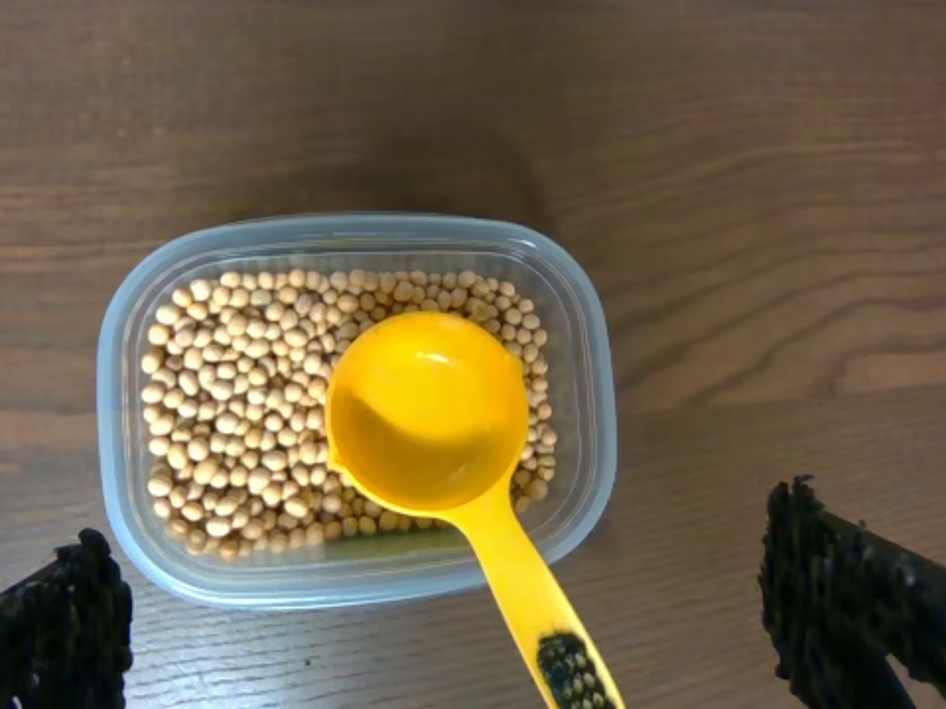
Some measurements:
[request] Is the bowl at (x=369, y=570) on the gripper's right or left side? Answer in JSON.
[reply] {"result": "left"}
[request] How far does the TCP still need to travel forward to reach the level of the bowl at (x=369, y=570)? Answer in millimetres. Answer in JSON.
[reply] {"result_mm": 84}
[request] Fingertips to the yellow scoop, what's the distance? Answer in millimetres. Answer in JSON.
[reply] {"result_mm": 119}
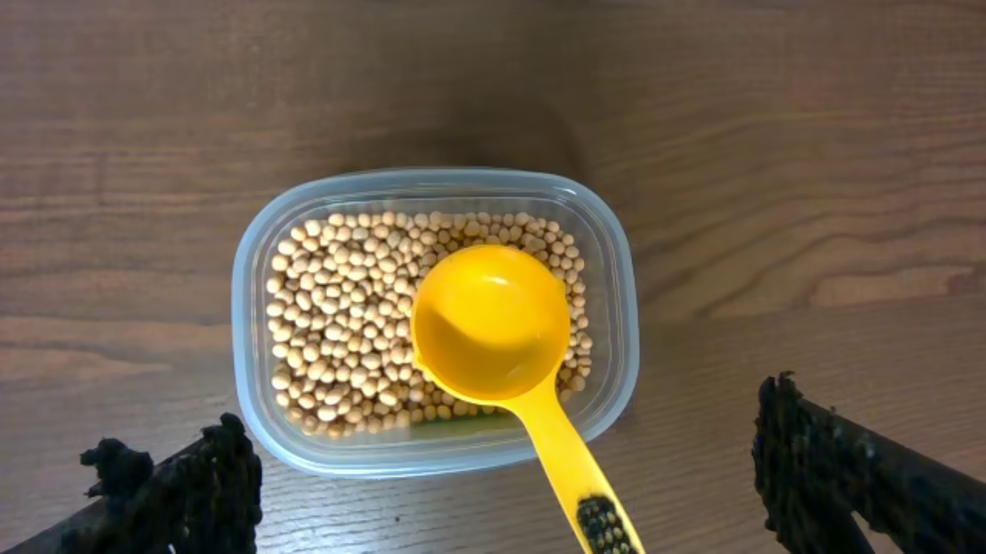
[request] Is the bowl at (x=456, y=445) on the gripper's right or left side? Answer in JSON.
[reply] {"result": "left"}
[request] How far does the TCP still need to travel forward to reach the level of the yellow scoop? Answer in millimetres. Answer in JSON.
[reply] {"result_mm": 116}
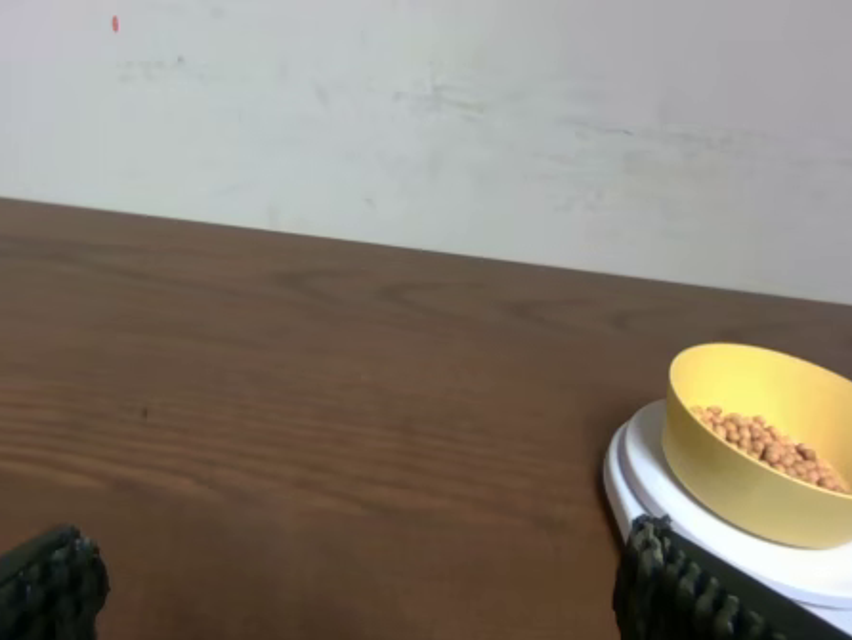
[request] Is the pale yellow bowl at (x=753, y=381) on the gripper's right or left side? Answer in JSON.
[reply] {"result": "right"}
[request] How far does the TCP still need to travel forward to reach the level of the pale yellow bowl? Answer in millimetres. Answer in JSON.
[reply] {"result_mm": 237}
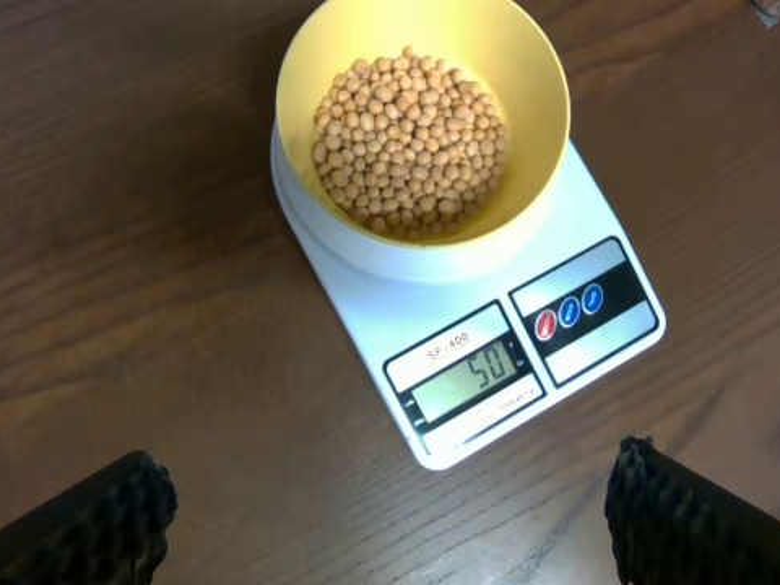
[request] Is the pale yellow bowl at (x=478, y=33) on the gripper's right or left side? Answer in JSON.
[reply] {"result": "right"}
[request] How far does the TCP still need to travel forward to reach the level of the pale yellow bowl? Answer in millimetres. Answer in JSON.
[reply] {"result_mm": 194}
